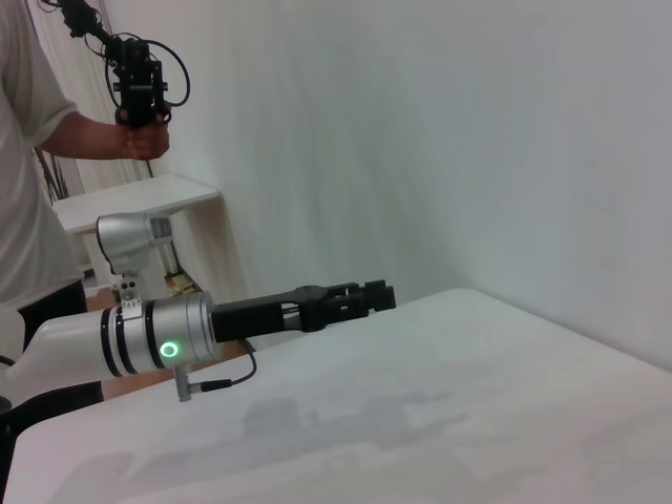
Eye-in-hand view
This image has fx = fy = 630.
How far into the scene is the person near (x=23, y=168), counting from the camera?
1085 mm.
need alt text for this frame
A robot arm with a black gripper reaches over an empty white table while a person stands at the left holding a black device.
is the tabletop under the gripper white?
Yes, it's white.
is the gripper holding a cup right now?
No, there's no cup in the gripper.
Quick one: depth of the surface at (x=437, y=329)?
790 mm.
